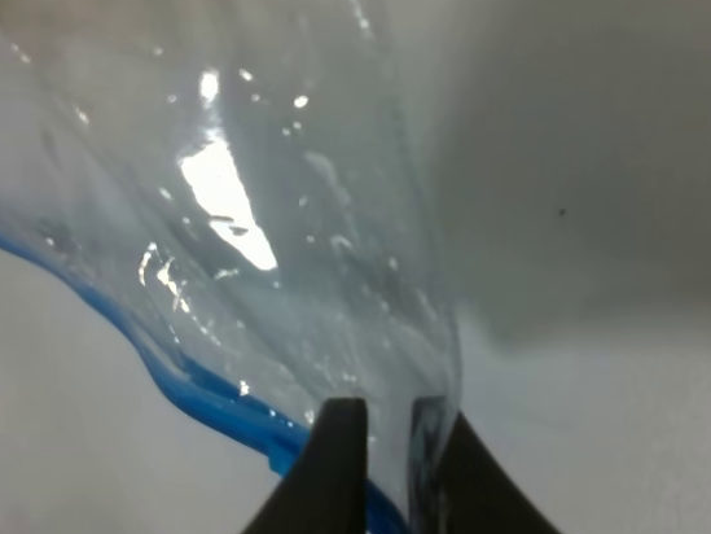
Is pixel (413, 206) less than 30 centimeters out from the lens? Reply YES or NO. YES
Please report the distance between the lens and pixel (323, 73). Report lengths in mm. 145 millimeters
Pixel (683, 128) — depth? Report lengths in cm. 10.5 centimeters
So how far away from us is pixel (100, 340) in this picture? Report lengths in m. 0.248 meters
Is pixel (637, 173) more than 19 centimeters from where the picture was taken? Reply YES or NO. NO
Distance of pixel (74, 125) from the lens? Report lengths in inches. 8.2 inches
